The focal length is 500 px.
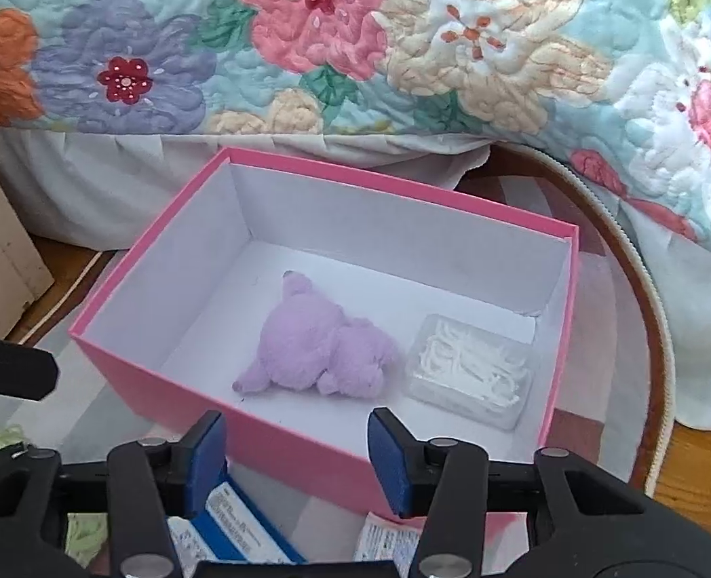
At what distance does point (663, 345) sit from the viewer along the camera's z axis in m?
0.315

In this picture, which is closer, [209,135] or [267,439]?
[267,439]

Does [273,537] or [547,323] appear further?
[547,323]

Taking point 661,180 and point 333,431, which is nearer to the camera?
point 661,180

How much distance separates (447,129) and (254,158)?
0.508ft

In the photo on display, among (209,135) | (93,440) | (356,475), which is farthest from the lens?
(209,135)

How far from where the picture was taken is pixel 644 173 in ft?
0.878

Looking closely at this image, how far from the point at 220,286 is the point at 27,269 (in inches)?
8.11

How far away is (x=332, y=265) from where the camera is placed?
452 millimetres

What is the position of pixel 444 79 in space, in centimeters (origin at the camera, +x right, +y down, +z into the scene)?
(6.1, -13.8, 31.2)

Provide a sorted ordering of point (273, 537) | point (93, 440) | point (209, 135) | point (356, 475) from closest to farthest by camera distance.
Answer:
point (356, 475), point (273, 537), point (93, 440), point (209, 135)

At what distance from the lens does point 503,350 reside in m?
0.361

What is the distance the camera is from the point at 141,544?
5.7 cm

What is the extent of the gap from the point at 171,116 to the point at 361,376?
27.5cm

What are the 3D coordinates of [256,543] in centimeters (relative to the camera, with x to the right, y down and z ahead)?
(-5.9, 16.0, 28.4)

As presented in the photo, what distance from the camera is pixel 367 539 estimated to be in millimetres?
283

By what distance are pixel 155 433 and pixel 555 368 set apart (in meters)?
0.285

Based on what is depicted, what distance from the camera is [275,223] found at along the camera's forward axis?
44.7 centimetres

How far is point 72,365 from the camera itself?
39.3 cm

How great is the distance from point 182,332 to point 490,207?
0.264m

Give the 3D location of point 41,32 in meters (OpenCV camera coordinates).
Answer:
(-0.253, -0.220, 0.321)

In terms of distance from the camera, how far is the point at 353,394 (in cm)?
35.1

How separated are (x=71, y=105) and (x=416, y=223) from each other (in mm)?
319
